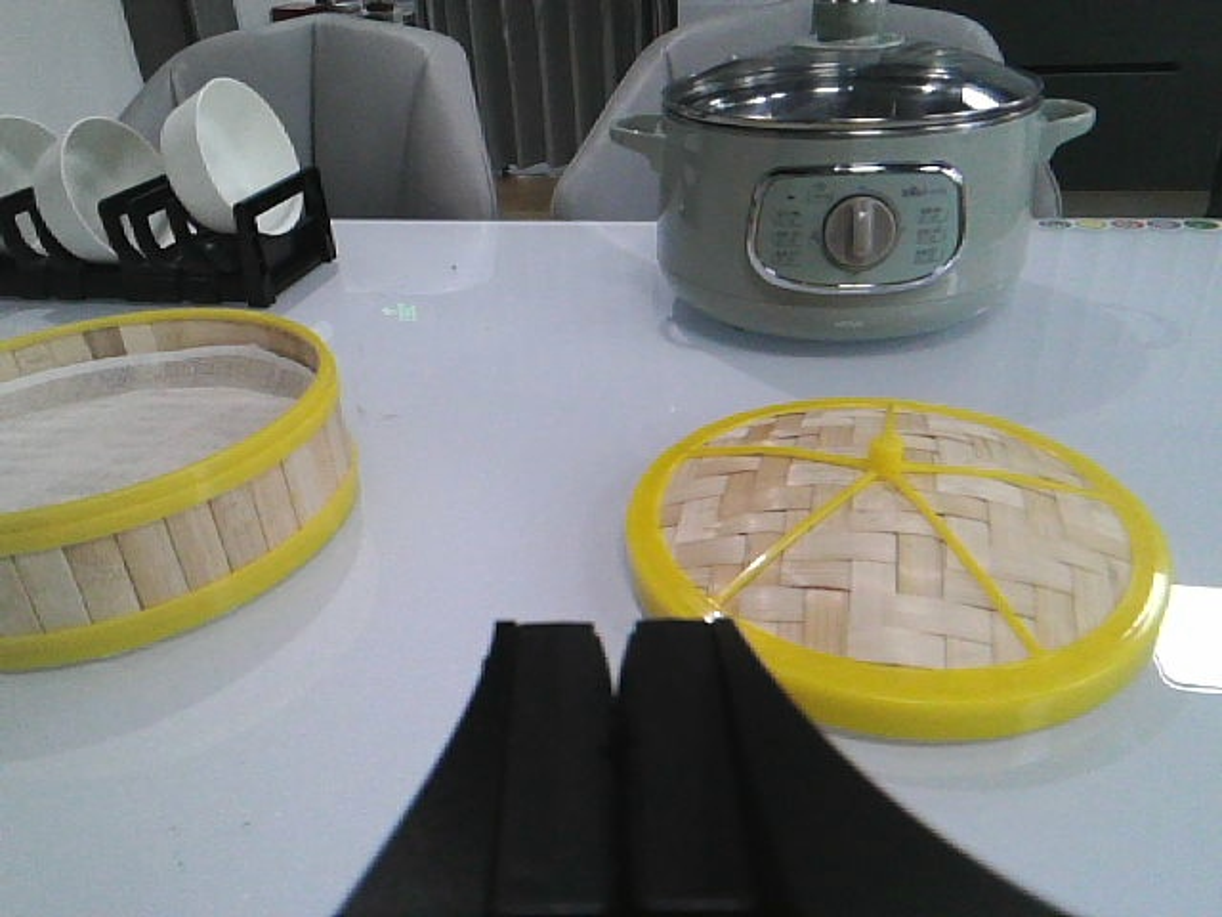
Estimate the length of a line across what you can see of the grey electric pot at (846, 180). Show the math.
Actual size ≈ 18.4 cm
Edges: (850, 41), (858, 339)
Size in pixels = √((858 − 850)² + (339 − 41)²) = 298 px
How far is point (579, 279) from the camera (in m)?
0.74
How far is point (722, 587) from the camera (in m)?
0.36
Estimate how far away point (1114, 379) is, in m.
0.55
